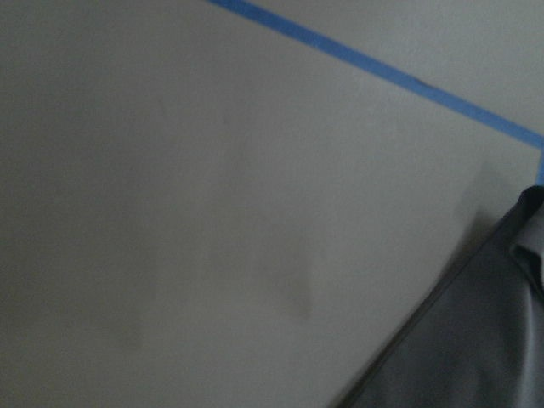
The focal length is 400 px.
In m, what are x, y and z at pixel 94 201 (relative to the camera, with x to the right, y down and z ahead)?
(-0.087, -0.003, 0.194)

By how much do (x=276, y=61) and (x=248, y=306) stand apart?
13.6 centimetres

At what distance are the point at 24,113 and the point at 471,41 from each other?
0.27m

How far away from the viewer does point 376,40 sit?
239mm

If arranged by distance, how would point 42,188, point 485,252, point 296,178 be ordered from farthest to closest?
1. point 485,252
2. point 296,178
3. point 42,188

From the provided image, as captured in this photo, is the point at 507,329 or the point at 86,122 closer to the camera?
the point at 86,122

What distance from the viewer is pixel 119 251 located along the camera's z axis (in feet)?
0.64

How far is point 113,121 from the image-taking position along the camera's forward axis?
20.0 cm

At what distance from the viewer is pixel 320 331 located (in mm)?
213

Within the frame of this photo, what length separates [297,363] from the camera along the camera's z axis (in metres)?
0.21

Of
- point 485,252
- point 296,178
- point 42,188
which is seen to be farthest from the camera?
point 485,252

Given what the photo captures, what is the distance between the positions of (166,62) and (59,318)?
0.453 ft

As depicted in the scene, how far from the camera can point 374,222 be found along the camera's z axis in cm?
22.8

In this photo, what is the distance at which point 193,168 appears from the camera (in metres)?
0.21

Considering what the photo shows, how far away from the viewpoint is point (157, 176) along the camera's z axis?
0.20 m

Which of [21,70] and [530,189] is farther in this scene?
[530,189]

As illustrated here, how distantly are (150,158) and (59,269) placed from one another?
0.223ft

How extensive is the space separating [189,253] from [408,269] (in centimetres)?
12.5

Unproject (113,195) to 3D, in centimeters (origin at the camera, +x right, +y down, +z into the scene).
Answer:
(-7.9, -0.5, 19.6)

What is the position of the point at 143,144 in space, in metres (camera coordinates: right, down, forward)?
(-0.066, -0.032, 0.202)

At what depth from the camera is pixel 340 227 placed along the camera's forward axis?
22.3cm

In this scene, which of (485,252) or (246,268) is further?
(485,252)

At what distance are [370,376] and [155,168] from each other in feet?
0.53
